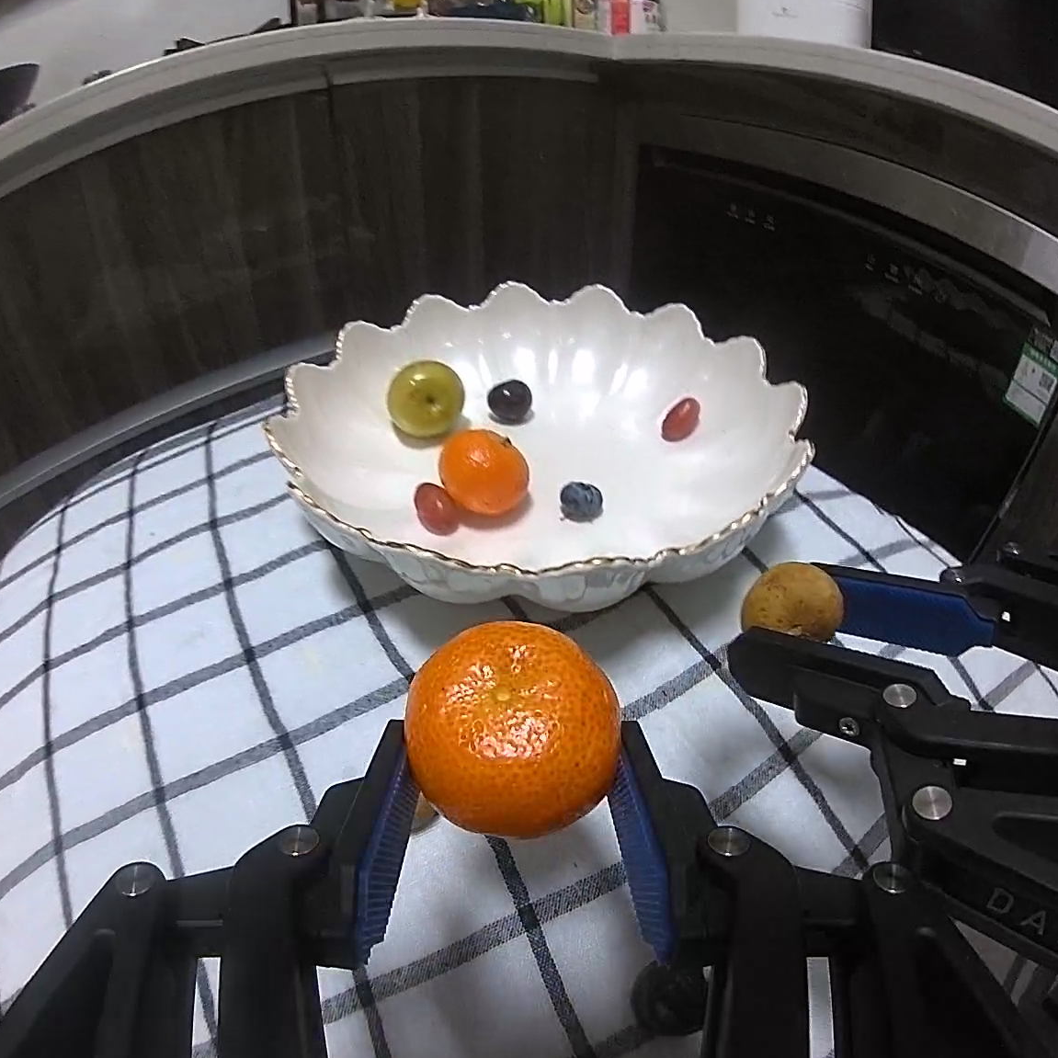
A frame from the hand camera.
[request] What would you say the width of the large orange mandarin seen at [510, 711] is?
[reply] 0.041m.
